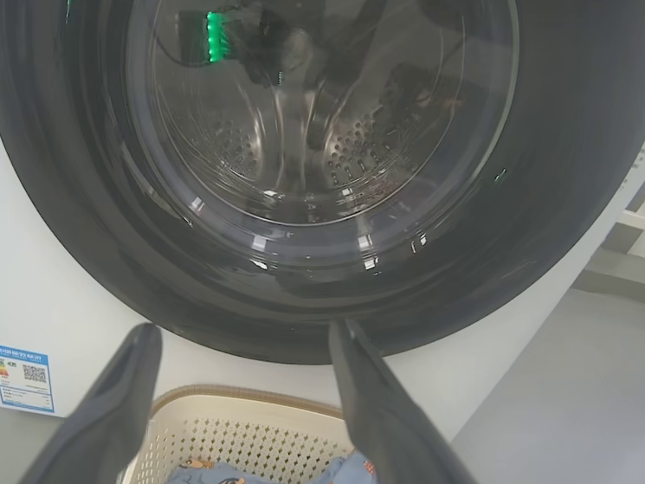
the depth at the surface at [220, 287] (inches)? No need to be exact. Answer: 16 inches.
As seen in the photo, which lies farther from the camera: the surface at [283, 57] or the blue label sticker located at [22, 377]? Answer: The blue label sticker located at [22, 377].
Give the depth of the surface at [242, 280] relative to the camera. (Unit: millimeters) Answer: 411 millimeters.
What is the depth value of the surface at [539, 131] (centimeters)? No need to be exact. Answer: 37 centimeters.
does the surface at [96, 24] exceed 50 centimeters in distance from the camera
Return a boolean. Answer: False
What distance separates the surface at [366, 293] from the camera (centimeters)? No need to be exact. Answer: 43 centimeters.
